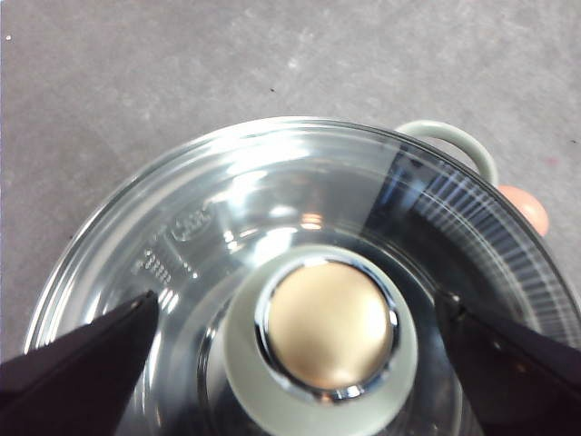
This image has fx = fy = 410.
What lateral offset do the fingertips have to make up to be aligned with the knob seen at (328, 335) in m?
0.010 m to the right
